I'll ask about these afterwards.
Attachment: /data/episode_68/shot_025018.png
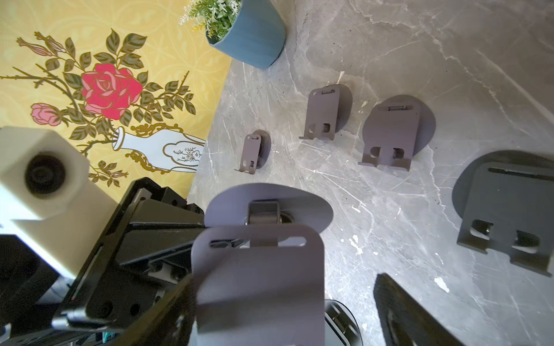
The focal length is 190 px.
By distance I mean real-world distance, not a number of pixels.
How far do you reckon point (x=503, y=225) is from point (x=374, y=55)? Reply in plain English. About 24.9 centimeters, straight-line.
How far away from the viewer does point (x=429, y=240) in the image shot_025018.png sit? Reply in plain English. About 22.9 centimeters.
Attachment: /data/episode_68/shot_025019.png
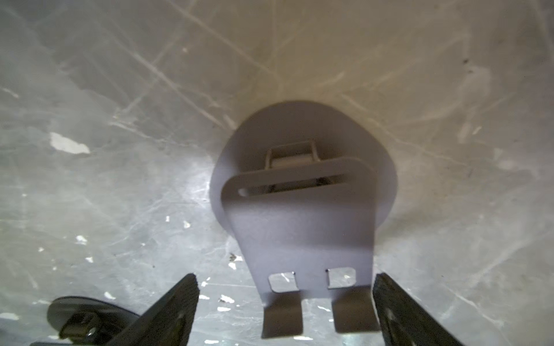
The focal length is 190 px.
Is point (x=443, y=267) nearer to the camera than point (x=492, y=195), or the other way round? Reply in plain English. point (x=492, y=195)
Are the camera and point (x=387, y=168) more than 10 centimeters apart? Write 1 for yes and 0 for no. 0
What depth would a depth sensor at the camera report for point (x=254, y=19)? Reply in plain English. Roughly 6.1 centimeters.
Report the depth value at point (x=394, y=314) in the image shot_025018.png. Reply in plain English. About 8.4 centimeters from the camera.
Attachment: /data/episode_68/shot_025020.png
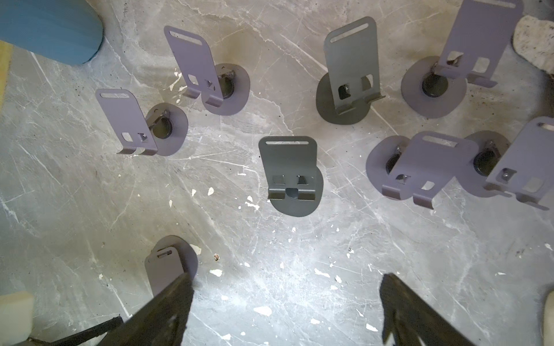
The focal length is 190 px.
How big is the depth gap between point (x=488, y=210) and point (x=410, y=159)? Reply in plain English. Looks like 5.7 centimeters.
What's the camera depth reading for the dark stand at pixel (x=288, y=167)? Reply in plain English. Looks like 21.4 centimeters.
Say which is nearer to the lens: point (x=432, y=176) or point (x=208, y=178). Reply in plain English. It's point (x=432, y=176).
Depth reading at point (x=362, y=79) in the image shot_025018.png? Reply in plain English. That's 30.3 centimeters.
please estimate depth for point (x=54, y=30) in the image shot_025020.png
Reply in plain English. Roughly 29.5 centimeters.
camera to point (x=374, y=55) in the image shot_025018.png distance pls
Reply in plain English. The depth is 29.4 centimeters.
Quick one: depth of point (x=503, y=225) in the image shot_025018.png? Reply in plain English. 18.3 centimeters, roughly.
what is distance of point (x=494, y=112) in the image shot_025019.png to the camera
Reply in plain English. 7.3 centimeters or so.
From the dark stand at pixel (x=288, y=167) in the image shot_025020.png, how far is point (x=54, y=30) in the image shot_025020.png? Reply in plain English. My estimate is 41.2 centimeters.
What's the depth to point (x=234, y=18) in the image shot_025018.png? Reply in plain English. 35.5 centimeters from the camera.
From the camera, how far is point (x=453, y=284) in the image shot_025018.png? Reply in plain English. About 21.2 centimeters from the camera.
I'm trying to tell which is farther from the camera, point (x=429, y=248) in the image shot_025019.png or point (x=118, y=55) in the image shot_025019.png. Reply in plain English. The more distant is point (x=429, y=248) in the image shot_025019.png.
